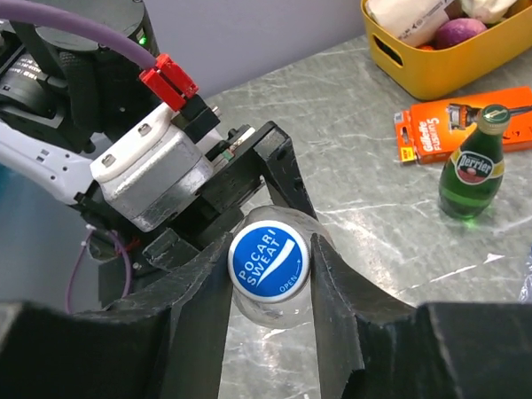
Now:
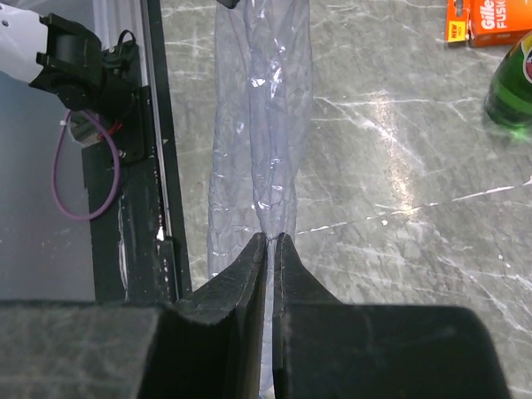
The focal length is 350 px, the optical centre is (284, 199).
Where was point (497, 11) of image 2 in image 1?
[433, 139]
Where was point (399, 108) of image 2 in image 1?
[374, 212]
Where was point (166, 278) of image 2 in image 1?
hidden
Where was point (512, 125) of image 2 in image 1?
[463, 217]
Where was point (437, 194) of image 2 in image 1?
[417, 277]
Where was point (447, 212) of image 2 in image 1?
[428, 292]
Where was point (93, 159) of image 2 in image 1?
[109, 273]
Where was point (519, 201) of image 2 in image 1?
[483, 277]
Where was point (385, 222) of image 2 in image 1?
hidden
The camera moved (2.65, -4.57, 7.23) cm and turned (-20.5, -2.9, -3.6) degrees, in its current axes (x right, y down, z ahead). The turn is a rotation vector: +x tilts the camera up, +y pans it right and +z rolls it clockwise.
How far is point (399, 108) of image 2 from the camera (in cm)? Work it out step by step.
Match in image 1: (374, 212)
Lens distortion: small
Corrected for the turn = (374, 212) rotated by (20.5, 2.9, 3.6) degrees = (401, 89)
Shift in y = 89 - 108 = -19 px
Pixels from centre = 89 - 199 = -110 px
Depth = (focal length * move down - pixels from centre * move ahead) / shift = (350 * (-4.57) - (-110) * 7.23) / (-19) = (-1599.5 - (-795.3)) / (-19) = -804.2 / (-19) = 42.3 cm
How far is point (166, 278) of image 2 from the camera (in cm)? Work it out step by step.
Match in image 1: hidden, so can't triangulate
Estimated depth ~ 46.6 cm
